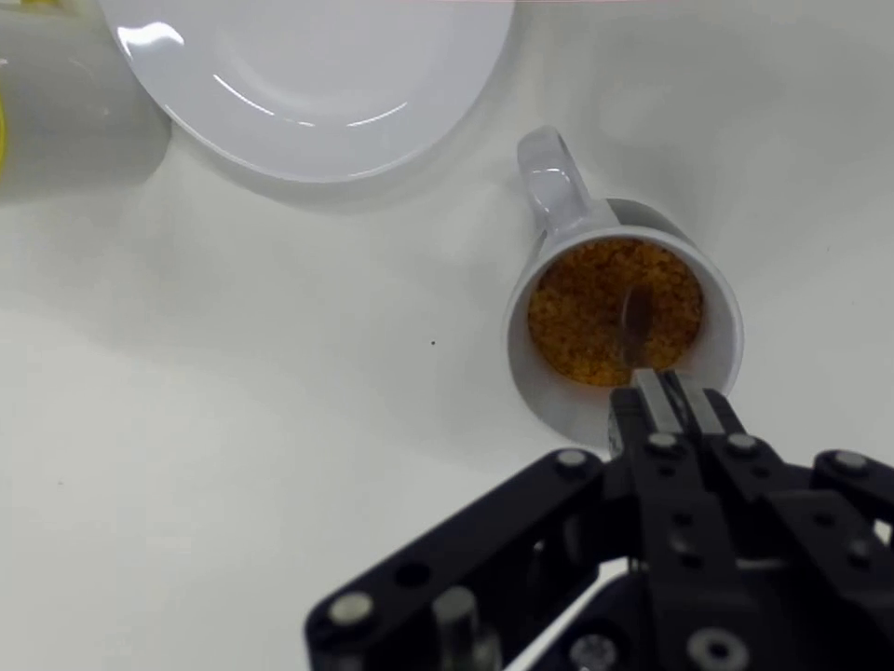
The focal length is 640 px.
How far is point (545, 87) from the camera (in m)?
0.301
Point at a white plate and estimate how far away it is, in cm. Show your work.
Location: (318, 87)
Edge pixels: (149, 91), (480, 91)
Size in pixels = 480 − 149 = 331 px
Physical size ≈ 15.5 cm
Distance = focal length × physical size / size in pixels = 640 × 15.5 / 331 = 30.0 cm
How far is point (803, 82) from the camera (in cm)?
29.3
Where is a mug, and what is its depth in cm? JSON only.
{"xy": [575, 211], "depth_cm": 24.1}
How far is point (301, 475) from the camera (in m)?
0.379
